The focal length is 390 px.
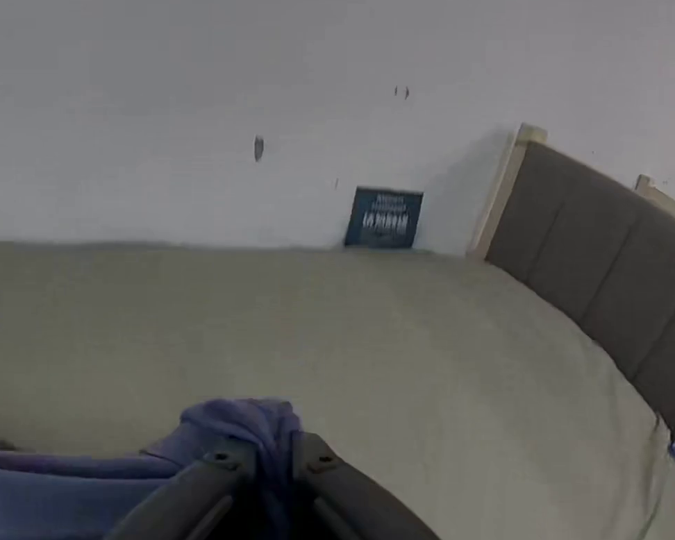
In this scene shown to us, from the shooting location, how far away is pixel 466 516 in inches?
13.15

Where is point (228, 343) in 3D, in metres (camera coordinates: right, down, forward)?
(-0.138, 0.095, 0.486)

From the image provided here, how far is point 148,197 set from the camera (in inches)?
26.24

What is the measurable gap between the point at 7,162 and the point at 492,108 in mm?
1028

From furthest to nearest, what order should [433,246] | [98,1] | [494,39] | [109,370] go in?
[433,246], [494,39], [98,1], [109,370]

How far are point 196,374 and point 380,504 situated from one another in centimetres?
39.7

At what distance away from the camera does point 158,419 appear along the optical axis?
0.354 m

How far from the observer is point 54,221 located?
1.984ft

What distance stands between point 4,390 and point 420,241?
895 millimetres

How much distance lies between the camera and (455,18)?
70.4cm

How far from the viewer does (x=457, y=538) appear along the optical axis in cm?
31.1

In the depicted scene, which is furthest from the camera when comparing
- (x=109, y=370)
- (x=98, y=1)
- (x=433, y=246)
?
(x=433, y=246)

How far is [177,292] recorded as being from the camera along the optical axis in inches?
21.87

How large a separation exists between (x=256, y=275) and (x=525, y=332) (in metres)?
0.471

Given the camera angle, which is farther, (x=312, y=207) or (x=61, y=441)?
(x=312, y=207)

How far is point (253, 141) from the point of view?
69.5cm

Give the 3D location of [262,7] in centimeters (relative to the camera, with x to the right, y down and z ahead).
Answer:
(-11.5, -44.8, 56.9)

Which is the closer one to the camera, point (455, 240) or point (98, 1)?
point (98, 1)

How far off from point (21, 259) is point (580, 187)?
104.3 cm

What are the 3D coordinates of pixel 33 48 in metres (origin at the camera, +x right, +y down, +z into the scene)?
(-0.481, -0.366, 0.442)

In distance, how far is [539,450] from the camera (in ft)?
1.374

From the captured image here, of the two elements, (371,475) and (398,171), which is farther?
(398,171)

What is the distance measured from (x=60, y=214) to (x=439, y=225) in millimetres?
854
